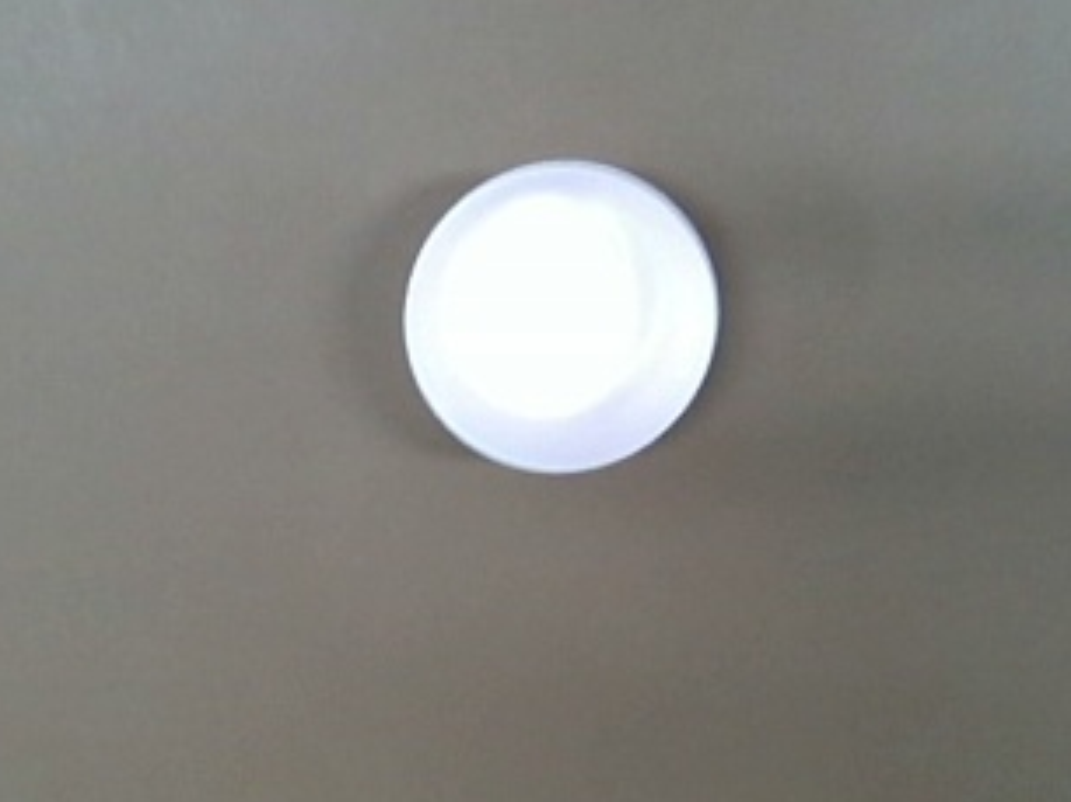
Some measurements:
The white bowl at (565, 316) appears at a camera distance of 56.1 cm.
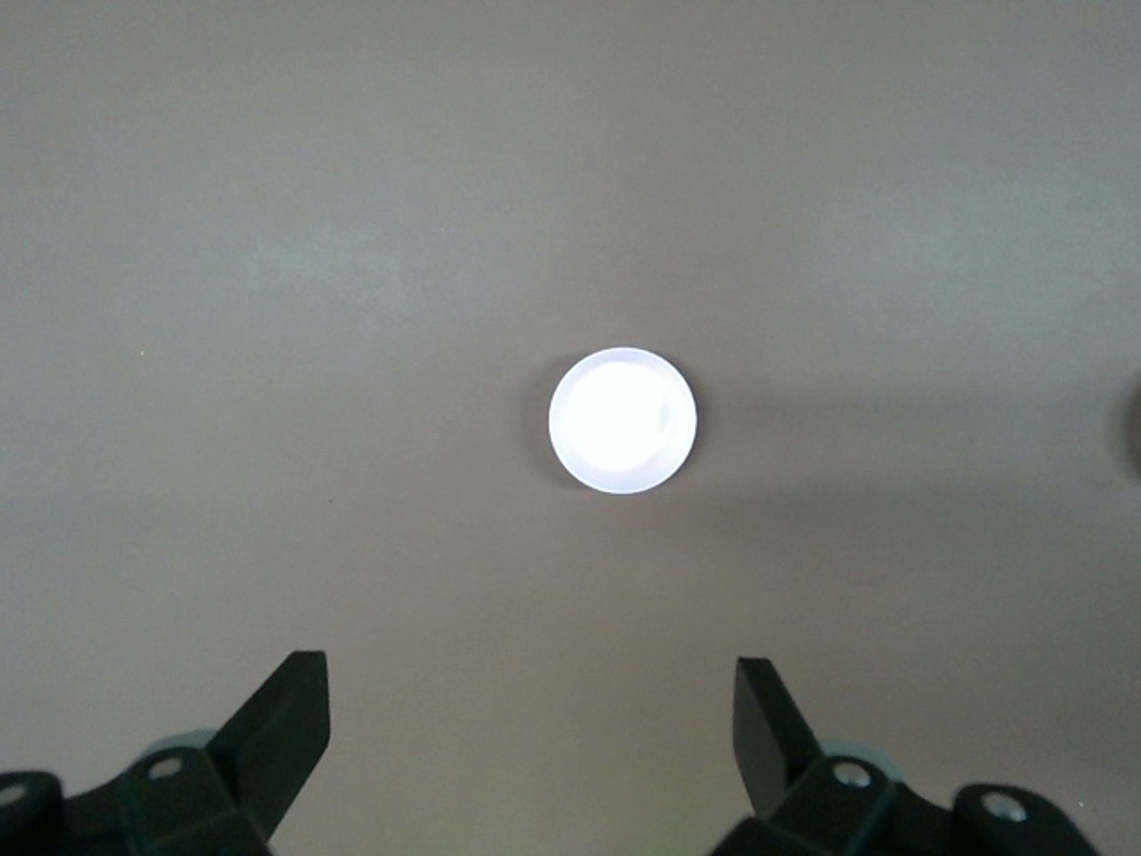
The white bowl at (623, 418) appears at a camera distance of 60.0 cm.
